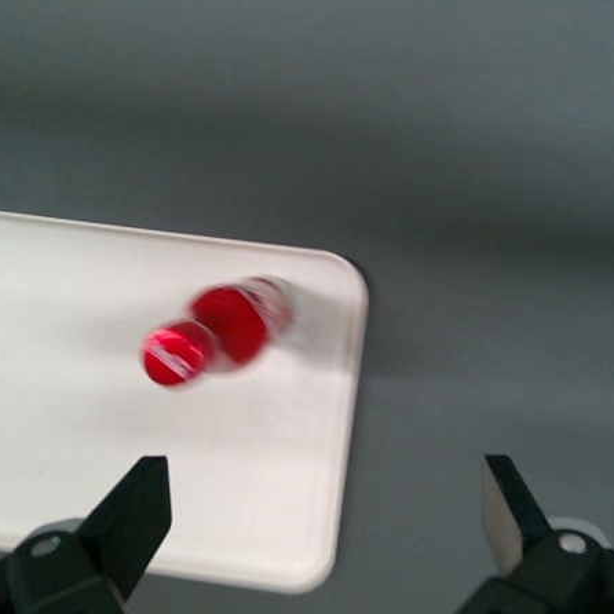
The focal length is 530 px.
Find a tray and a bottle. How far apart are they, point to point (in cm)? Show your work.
Tray: at (33, 401), depth ≈ 41.0 cm
Bottle: at (234, 318), depth ≈ 29.5 cm
Difference across the image ≈ 19.7 cm
Depth difference = 41.0 − 29.5 = 11.5 cm
Total distance = √(difference across the image² + depth difference²) = √(19.7² + 11.5²) = 22.8 cm
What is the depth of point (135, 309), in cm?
40.3
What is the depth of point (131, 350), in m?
0.41
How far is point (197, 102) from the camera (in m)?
0.39
